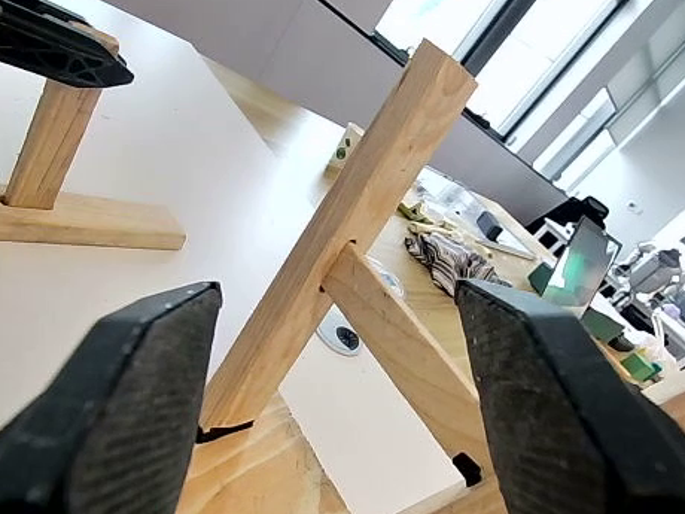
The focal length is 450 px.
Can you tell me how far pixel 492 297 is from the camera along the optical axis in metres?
0.085

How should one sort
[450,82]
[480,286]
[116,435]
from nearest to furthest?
[116,435] → [480,286] → [450,82]

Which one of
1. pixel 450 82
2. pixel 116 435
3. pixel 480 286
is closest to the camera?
pixel 116 435

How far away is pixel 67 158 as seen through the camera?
0.924ft

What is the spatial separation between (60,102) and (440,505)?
28.3cm

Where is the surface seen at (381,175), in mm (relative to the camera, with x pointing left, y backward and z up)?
(-17, -203, 36)

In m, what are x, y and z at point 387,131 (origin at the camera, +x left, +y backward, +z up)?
(-0.020, -0.199, 0.054)

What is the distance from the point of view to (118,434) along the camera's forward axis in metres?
0.060

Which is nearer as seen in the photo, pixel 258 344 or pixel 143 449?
pixel 143 449

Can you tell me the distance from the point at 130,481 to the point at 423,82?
0.179 metres

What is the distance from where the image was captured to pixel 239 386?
0.729 ft

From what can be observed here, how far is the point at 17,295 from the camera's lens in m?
0.251

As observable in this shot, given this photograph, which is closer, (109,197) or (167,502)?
(167,502)

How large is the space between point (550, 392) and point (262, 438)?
0.226m

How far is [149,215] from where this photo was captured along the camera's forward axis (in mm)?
366

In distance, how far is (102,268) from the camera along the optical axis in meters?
0.306

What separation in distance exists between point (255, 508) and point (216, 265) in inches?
8.66

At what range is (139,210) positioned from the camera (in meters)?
0.363

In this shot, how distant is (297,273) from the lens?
214 millimetres

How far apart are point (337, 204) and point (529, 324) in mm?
145

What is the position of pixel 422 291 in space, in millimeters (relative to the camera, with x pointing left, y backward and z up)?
(-116, -657, -50)

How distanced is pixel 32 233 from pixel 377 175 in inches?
9.02

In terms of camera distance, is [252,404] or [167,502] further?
[252,404]
